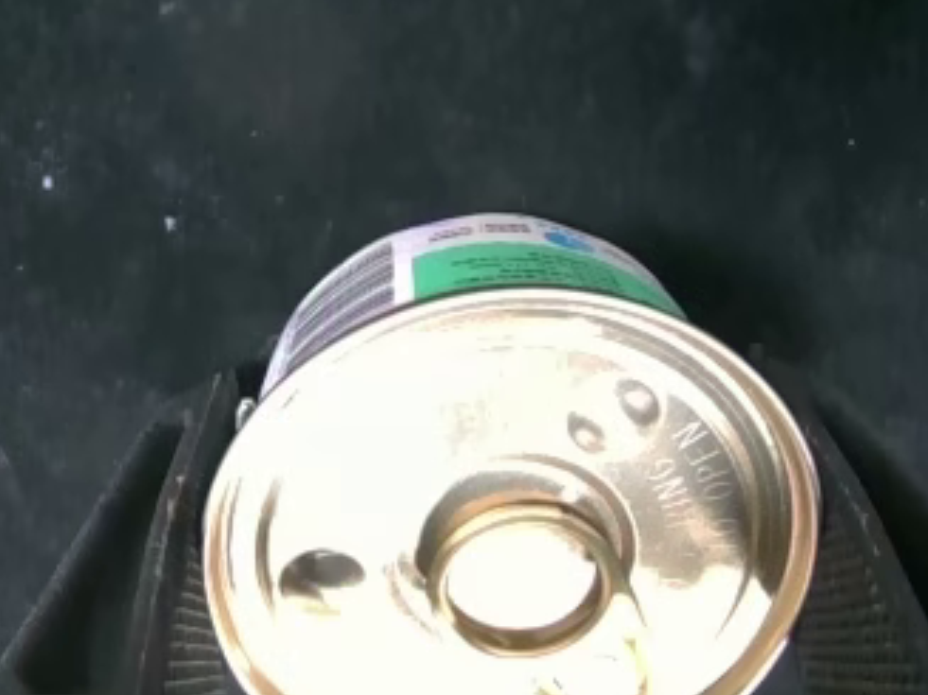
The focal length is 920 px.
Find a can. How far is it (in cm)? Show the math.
Location: (509, 509)
Endpoints: (258, 403), (781, 646)
Size in the image = √((781 − 258)² + (646 − 403)²) = 577 px
Real size ≈ 6.2 cm
Depth = focal length × real size ÷ size in the image = 920 × 6.2 ÷ 577 = 9.9 cm
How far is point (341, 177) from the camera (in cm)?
11.0
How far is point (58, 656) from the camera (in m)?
0.081
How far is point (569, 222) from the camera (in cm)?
11.4
